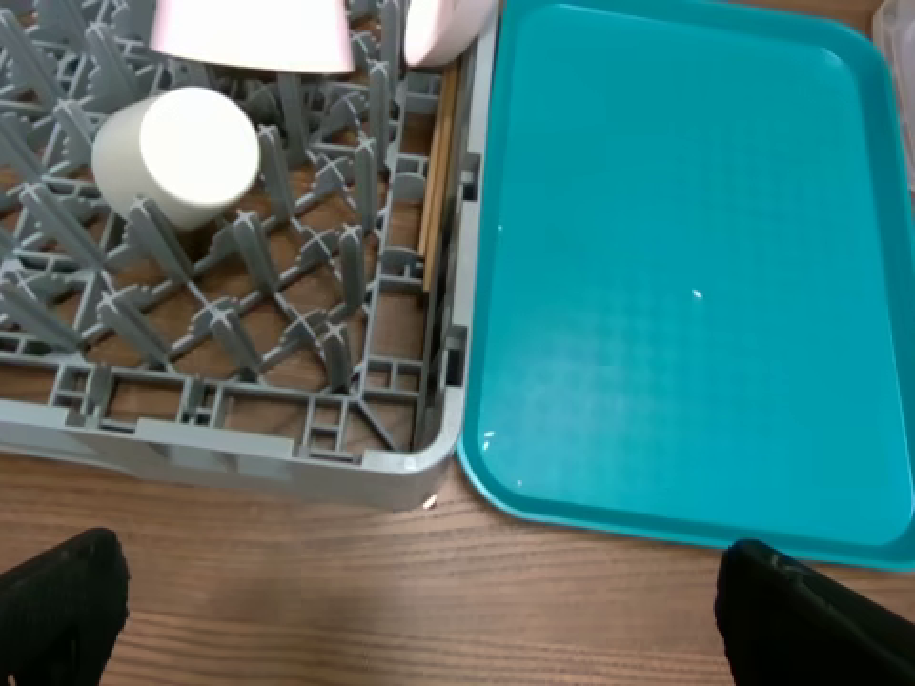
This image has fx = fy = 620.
For the white cup at [176, 145], the width is 2 inches.
Measured from the camera, the farther of the teal tray and the white cup at [176, 145] is the teal tray.
From the teal tray at [704, 410] to the white cup at [176, 145] it is 13 inches.
